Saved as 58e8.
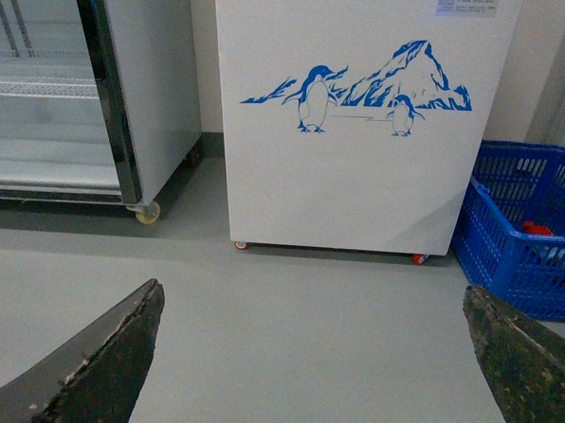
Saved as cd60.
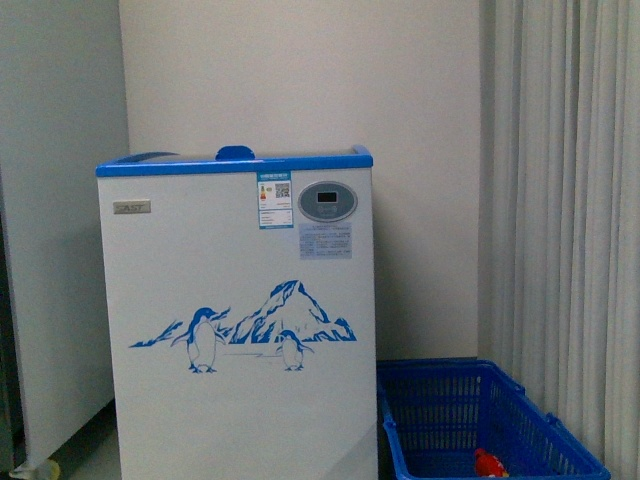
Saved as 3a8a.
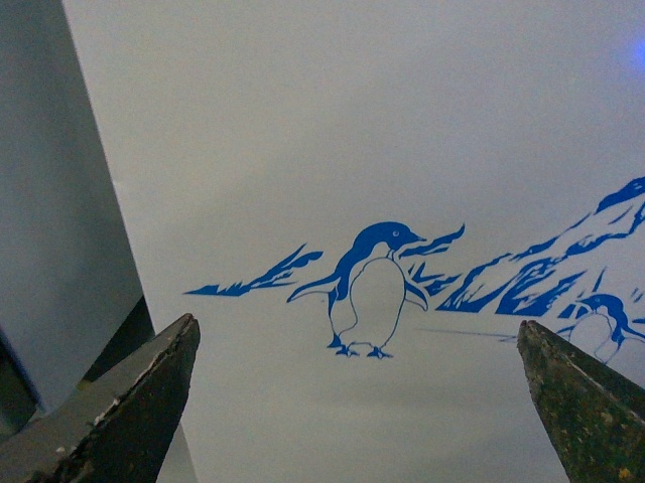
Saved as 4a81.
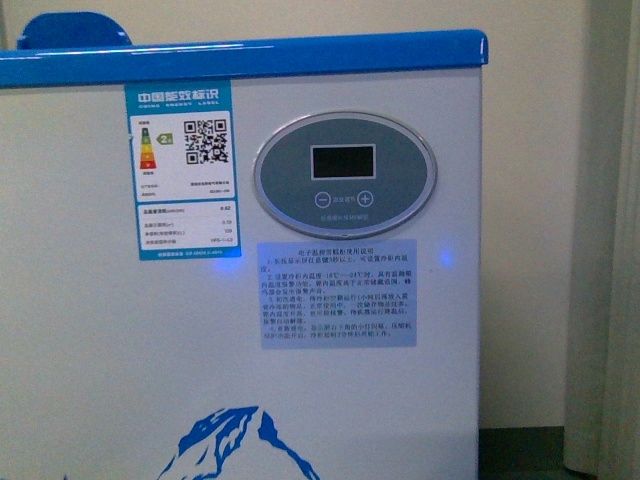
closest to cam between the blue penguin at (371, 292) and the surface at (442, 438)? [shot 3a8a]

The blue penguin at (371, 292).

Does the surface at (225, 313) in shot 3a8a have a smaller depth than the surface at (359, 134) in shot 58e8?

Yes.

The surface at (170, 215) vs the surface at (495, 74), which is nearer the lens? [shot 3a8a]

The surface at (495, 74).

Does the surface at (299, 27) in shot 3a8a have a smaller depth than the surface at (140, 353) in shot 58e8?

No.

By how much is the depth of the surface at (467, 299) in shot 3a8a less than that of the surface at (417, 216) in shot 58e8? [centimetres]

56.1 centimetres.

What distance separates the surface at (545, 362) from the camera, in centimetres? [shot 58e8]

Approximately 7.3 centimetres.

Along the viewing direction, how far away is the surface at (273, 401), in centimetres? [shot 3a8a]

Approximately 31.1 centimetres.

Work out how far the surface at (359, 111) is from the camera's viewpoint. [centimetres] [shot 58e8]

Approximately 71.3 centimetres.

